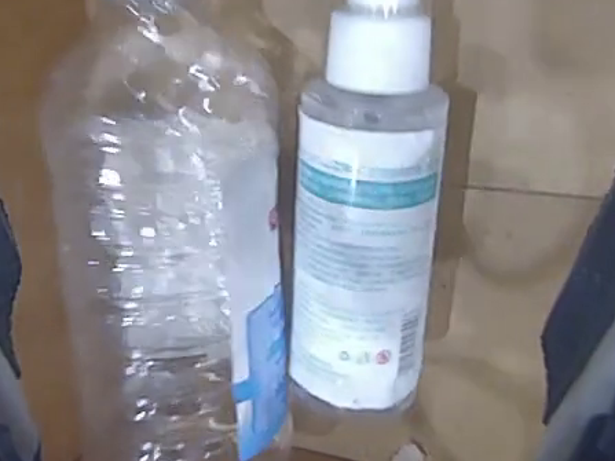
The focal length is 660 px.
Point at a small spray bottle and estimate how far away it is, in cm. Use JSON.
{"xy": [376, 114], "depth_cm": 15.7}
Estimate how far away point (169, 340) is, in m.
0.185
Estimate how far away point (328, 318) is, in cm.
17.6
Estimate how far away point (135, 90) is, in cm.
17.2
